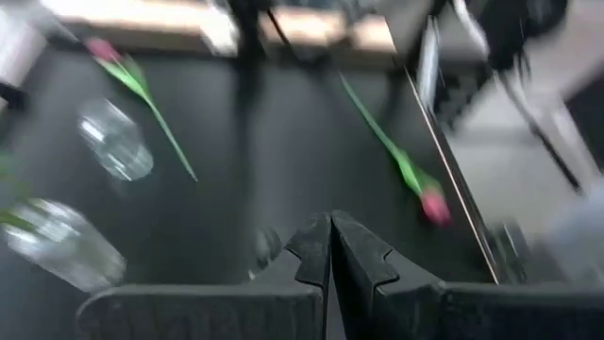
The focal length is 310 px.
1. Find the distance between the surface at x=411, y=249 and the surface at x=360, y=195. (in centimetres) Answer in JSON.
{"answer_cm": 11.3}
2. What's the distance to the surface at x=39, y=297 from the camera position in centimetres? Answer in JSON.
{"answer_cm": 35.1}
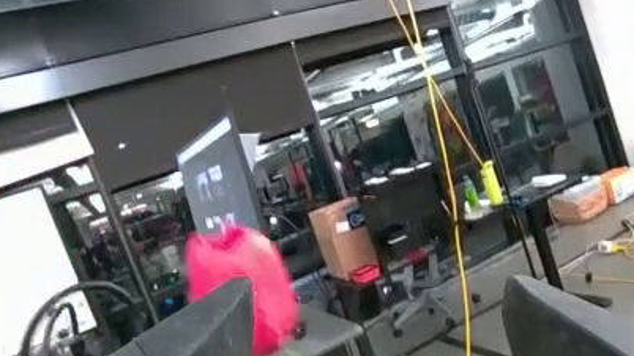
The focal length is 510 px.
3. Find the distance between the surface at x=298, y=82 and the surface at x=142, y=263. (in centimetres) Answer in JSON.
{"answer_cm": 172.1}
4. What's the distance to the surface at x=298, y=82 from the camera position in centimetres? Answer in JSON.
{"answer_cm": 389.9}
